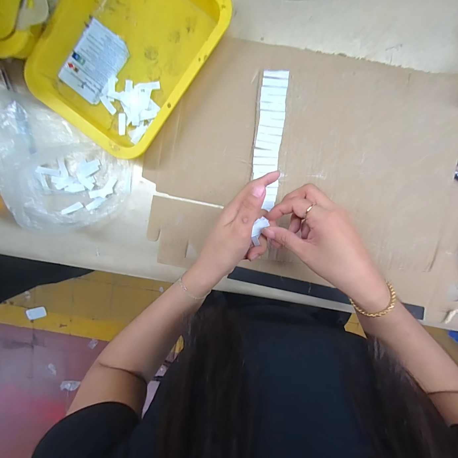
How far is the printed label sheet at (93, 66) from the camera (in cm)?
36.3
